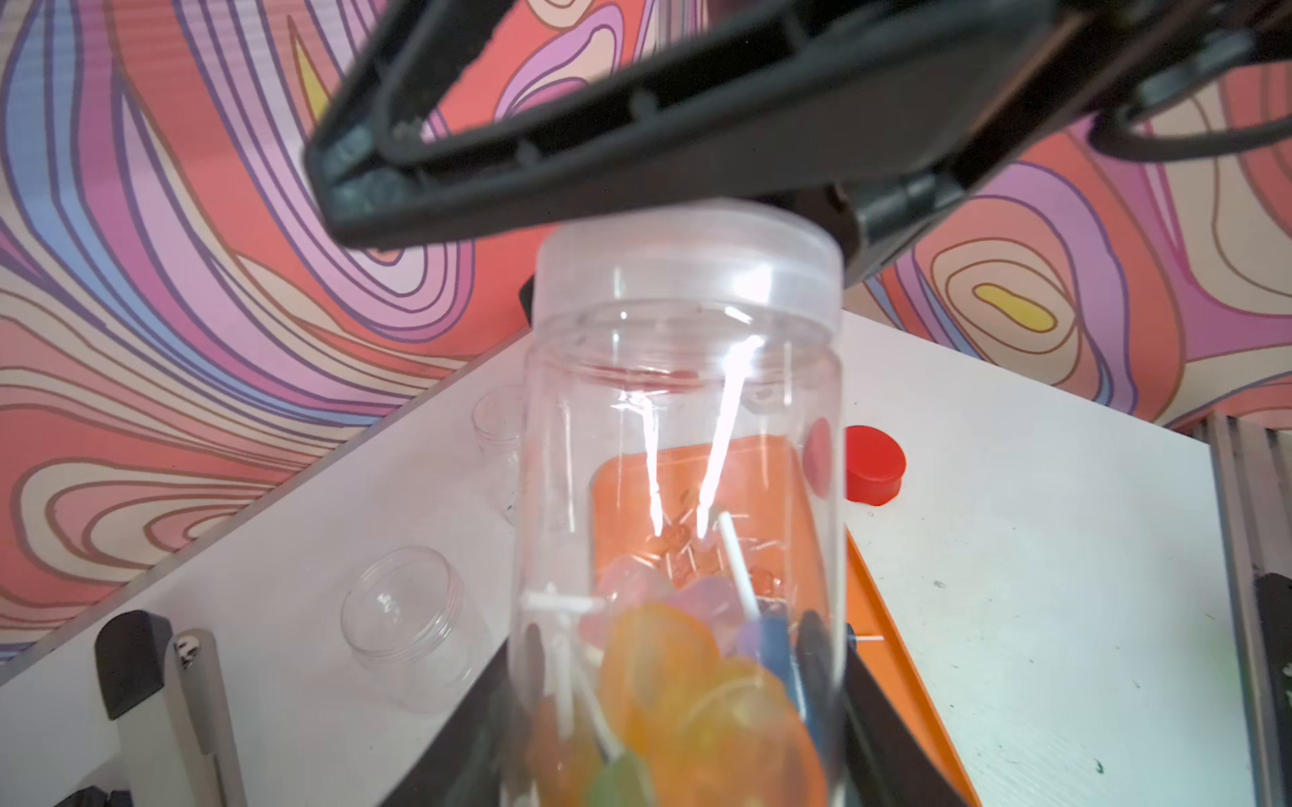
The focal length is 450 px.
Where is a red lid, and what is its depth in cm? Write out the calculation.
Pixel: (877, 460)
Endpoints: (875, 429), (875, 505)
Size in the image = 505 − 429 = 76 px
Real size ≈ 6.8 cm
Distance = focal length × real size / size in the image = 450 × 6.8 / 76 = 40.3 cm
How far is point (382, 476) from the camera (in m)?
0.449
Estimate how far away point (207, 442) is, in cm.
40.6
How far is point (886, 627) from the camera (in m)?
0.335
